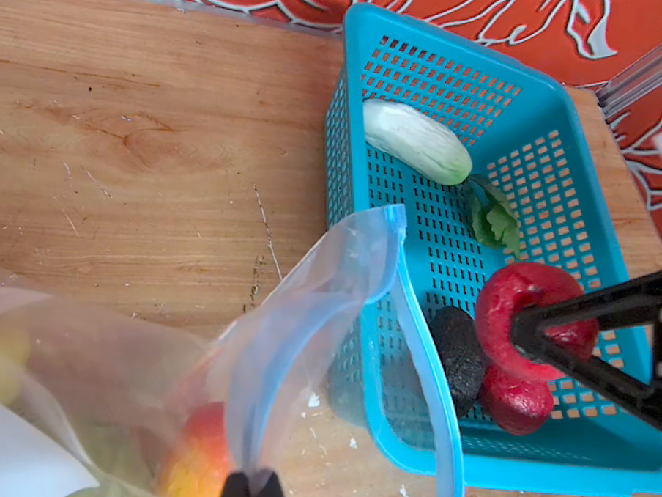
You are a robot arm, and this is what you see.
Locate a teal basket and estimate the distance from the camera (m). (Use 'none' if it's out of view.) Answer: [544, 475], 0.346 metres
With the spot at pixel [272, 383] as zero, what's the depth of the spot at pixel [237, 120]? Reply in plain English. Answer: 0.364 metres, approximately.
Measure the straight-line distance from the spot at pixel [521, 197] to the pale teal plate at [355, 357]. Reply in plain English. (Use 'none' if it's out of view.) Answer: none
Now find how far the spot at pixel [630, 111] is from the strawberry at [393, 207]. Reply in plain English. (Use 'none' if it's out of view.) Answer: none
